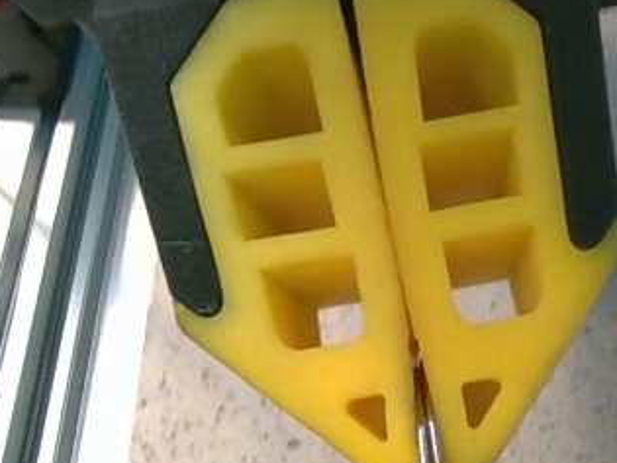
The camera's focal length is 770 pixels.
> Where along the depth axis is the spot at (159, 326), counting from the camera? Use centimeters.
About 33.0 centimeters.
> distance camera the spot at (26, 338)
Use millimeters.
About 334 millimeters.
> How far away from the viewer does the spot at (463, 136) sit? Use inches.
About 3.3 inches.
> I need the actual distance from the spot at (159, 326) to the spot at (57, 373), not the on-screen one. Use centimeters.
About 4.3 centimeters.
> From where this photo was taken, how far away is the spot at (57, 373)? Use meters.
About 0.327 meters.
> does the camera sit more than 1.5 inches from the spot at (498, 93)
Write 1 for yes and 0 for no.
1
